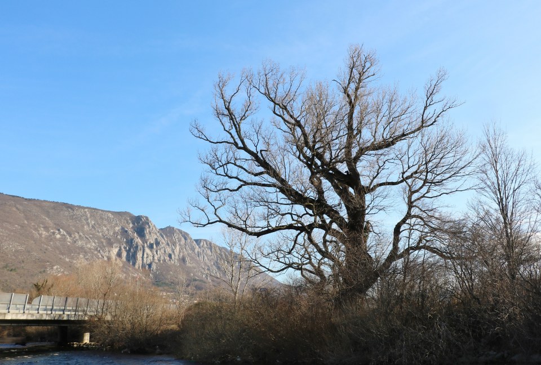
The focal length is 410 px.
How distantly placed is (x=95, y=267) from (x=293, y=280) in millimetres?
62099

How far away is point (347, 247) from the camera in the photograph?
20.1 metres

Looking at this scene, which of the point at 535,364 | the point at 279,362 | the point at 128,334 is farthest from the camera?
the point at 128,334

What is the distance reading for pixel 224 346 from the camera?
2388 cm

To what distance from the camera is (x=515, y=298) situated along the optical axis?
15.1 m

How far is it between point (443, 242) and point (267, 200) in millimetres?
8788

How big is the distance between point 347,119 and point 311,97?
2.23 m

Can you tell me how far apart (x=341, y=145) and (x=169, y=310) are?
29700 millimetres

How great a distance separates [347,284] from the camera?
19438mm

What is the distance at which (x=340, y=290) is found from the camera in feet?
64.1

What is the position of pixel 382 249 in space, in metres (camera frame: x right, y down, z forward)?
(5.24, 3.13, 19.36)

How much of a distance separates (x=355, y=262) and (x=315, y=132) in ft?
22.2

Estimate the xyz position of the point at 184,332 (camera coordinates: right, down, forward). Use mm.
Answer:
(-6609, 11550, 31781)

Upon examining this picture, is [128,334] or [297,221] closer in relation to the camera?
[297,221]

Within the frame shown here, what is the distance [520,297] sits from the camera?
1509 centimetres

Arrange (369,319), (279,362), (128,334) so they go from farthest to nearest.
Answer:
(128,334) > (279,362) > (369,319)

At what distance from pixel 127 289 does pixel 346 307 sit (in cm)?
3857

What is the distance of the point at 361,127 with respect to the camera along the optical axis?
21516mm

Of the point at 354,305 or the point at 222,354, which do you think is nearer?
the point at 354,305

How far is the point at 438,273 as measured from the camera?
1756 cm

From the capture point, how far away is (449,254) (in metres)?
17.7

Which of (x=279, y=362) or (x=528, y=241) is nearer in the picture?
(x=528, y=241)

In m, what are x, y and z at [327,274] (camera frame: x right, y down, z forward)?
(2.85, 4.56, 20.58)
